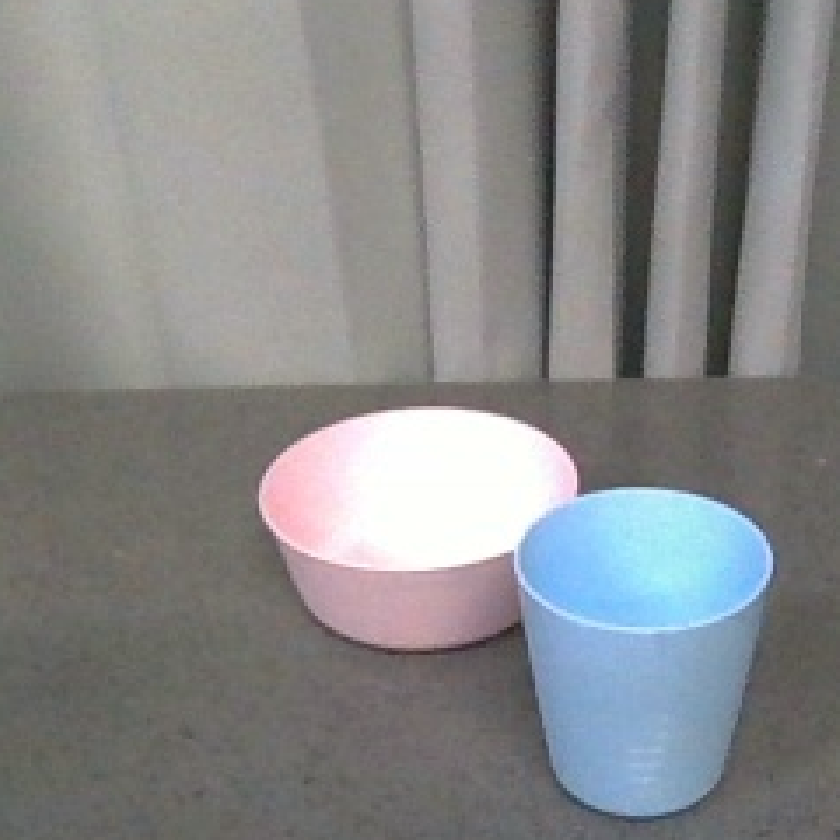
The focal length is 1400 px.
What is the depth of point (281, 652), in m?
0.514
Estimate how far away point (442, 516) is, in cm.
57.6
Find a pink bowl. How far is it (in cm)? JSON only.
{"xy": [397, 516], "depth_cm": 57.6}
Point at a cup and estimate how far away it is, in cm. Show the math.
Location: (638, 579)
Edges: (593, 805), (660, 490)
Size in pixels = √((660 − 593)² + (805 − 490)²) = 322 px
Physical size ≈ 10.2 cm
Depth = focal length × physical size ÷ size in pixels = 1400 × 10.2 ÷ 322 = 44.3 cm
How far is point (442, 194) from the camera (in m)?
0.643
